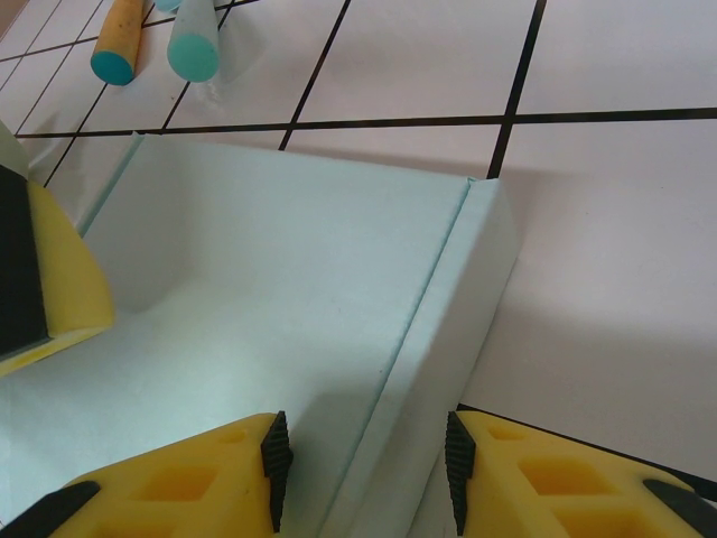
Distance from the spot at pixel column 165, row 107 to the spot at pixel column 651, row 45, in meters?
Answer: 0.249 m
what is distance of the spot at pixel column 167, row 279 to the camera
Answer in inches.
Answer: 5.3 in
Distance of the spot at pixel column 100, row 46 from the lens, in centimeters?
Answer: 28.9 cm
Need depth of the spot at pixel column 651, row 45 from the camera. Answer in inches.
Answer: 5.6 in
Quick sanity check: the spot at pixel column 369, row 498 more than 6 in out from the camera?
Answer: No
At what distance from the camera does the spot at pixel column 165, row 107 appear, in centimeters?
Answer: 26.8 cm
